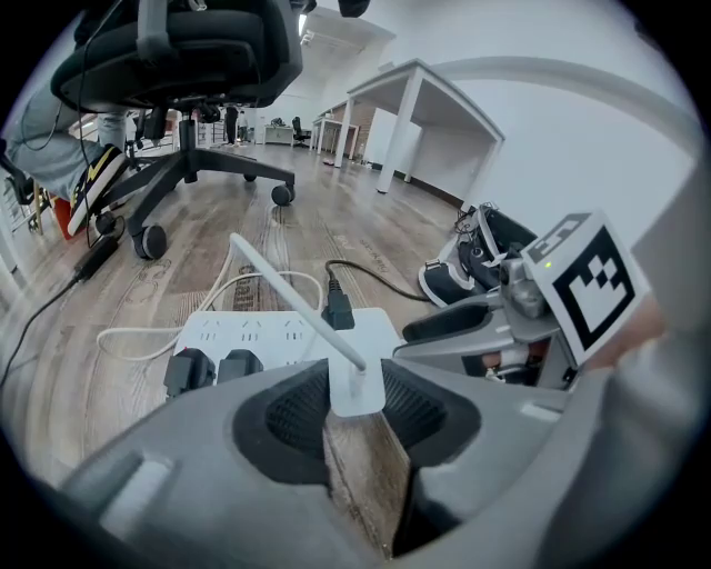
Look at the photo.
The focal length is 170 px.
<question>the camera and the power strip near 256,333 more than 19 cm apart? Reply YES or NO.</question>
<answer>NO</answer>
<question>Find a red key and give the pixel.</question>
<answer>No red key in view</answer>
